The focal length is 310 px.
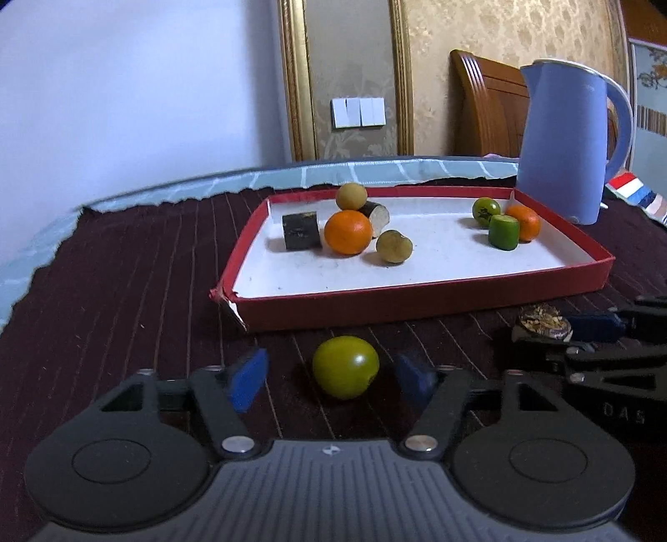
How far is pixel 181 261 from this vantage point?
30.2 cm

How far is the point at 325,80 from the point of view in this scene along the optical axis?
2.543 feet

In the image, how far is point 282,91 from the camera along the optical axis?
30.80 inches

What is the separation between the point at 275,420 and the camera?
150mm

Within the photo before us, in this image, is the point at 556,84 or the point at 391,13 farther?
the point at 391,13

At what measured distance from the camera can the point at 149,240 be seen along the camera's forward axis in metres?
0.36

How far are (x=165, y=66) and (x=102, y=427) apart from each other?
994 mm

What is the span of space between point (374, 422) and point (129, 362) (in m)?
0.17

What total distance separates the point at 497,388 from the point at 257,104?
0.96 m

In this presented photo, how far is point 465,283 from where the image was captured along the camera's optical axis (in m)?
0.18

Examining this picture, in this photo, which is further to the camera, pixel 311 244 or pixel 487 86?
pixel 487 86

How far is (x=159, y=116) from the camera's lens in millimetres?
736

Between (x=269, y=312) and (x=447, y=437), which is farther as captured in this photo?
(x=269, y=312)

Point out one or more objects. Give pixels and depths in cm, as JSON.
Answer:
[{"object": "blue kettle", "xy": [567, 142], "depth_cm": 30.0}, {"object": "yellow-green round fruit", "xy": [346, 367], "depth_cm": 14.7}, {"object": "striped dark cloth", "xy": [125, 271], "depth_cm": 29.7}, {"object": "red tray", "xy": [417, 298], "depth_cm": 19.0}]

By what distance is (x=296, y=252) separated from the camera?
29.6 centimetres

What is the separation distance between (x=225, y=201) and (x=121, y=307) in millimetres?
255

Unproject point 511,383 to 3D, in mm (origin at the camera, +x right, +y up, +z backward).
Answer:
(56, -33, -81)

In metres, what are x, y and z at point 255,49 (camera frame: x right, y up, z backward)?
(-0.222, 0.678, -0.730)
